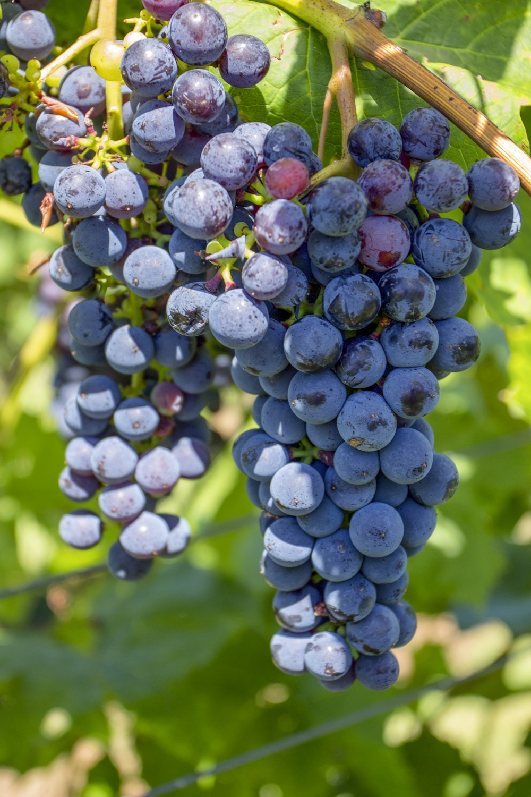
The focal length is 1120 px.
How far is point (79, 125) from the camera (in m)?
0.302
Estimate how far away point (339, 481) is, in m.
0.288
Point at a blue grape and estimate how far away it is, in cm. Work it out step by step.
Location: (441, 247)
Endpoints: (413, 237), (470, 256)
Apparent size = √((470 - 413)² + (256 - 237)²) = 60 px
Physical size ≈ 1.4 cm
Distance = focal length · physical size / apparent size = 1120 · 1.4 / 60 = 26.1 cm
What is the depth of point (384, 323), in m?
0.279
